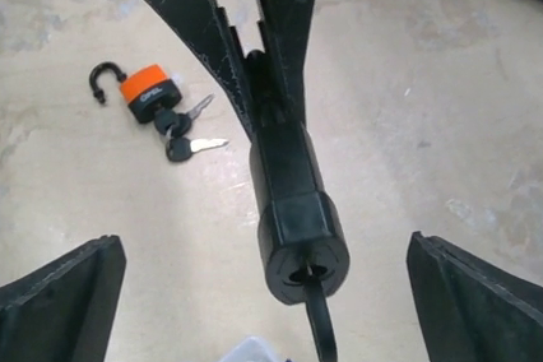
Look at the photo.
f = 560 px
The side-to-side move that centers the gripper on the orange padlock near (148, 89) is 4.1 in left.
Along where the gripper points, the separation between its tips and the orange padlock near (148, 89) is 11.8 in.
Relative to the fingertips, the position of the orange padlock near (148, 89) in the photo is higher.
